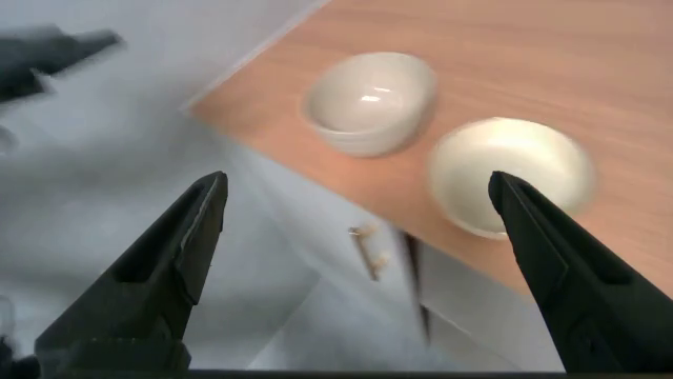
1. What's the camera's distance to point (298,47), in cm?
Estimated at 58.7 cm.
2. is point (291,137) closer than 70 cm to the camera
yes
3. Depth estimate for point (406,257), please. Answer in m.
Depth: 0.470 m.
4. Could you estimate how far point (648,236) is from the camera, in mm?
Depth: 248 mm.
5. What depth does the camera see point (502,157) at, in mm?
Roughly 326 mm.
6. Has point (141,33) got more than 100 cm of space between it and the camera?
no
